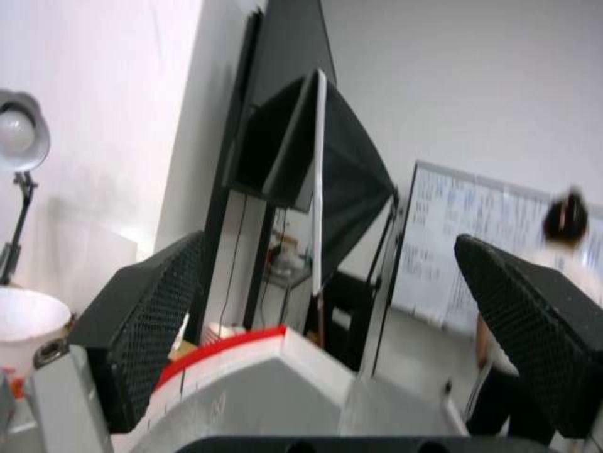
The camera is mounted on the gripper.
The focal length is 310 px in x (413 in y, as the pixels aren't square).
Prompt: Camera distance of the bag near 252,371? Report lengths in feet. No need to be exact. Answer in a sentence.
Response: The distance between the lens and the bag near 252,371 is 1 ft.

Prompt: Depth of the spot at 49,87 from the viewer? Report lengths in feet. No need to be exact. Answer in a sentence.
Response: The estimated depth of the spot at 49,87 from the camera is 3 ft.

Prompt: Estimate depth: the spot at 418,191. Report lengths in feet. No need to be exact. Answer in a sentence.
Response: The spot at 418,191 appears at a camera distance of 7 ft.

